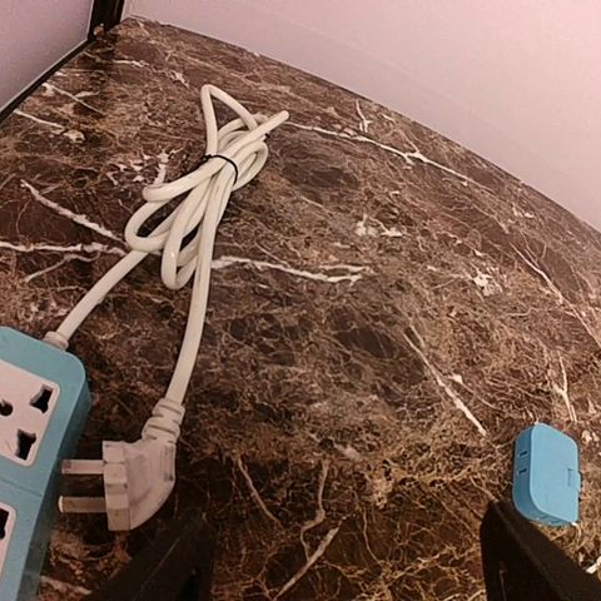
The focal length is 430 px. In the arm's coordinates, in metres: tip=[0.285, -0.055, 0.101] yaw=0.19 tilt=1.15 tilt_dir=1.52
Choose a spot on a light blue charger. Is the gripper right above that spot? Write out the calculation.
Light blue charger: pixel (545, 462)
Going straight down, the gripper lands at: (245, 553)
Gap right in the picture ≈ 0.184 m
Gap up in the picture ≈ 0.053 m
Picture right, in the arm's axes = (cos(yaw), sin(yaw)) = (cos(0.19), sin(0.19)) = (0.982, 0.189)
Picture up, in the arm's axes = (-sin(yaw), cos(yaw)) = (-0.189, 0.982)
Move = gap right × picture right + gap up × picture up = 0.184 × (0.982, 0.189) + 0.053 × (-0.189, 0.982) = (0.171, 0.087) m
Goal = tip + move = (0.285, -0.055) + (0.171, 0.087) = (0.456, 0.032) m
Length of the move = √(0.171² + 0.087²) = 0.192 m
Lined up (within 0.02 m)? 0.192 ≥ 0.02, so no
